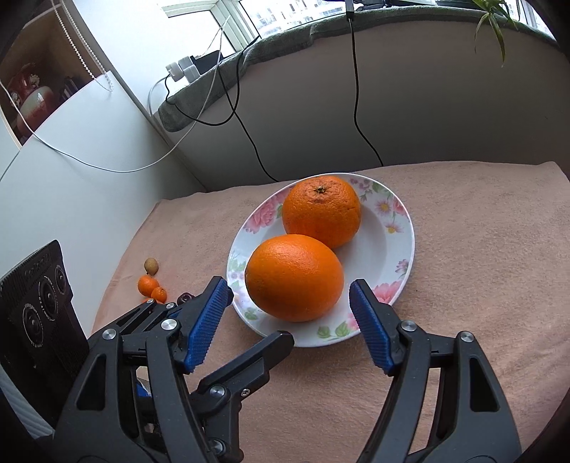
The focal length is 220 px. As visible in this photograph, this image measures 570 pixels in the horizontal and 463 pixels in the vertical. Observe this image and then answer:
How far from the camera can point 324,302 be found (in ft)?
0.455

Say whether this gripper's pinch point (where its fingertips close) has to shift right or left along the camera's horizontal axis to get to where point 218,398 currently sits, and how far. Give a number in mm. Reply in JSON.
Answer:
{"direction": "left", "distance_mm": 30}

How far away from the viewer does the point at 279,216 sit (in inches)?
9.82

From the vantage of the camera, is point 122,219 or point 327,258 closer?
point 327,258

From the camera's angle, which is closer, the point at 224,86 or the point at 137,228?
the point at 224,86

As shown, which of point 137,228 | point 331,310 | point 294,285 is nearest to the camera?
point 294,285

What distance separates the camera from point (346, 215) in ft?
0.574

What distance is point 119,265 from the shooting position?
0.399 metres

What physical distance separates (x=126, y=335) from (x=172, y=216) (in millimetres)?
398

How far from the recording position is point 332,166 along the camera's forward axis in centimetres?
43.1

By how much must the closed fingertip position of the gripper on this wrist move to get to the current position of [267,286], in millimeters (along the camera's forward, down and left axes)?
(7, 3, 13)

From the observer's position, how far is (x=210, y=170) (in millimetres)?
563

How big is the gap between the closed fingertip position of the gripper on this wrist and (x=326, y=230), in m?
0.064

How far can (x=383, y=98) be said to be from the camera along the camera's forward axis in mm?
289

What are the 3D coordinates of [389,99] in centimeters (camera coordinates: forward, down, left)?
(28.5, -20.4, -16.6)

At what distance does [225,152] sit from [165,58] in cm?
41.4

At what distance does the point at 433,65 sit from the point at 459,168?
0.177 metres

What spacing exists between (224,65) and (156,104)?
27.1 cm

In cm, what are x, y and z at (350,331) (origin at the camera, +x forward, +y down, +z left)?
(13.2, 7.3, -4.3)

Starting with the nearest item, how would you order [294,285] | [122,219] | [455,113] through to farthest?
1. [294,285]
2. [455,113]
3. [122,219]

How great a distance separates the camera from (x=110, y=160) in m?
0.377

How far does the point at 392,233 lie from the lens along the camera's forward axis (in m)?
0.171

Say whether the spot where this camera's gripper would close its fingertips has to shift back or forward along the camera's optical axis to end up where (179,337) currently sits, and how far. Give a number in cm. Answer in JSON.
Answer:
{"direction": "back", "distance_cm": 6.1}

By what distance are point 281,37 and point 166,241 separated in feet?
1.350

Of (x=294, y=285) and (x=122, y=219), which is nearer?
(x=294, y=285)

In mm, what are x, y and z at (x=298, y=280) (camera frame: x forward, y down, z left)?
(132, 34, -8)

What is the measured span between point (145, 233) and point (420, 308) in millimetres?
527
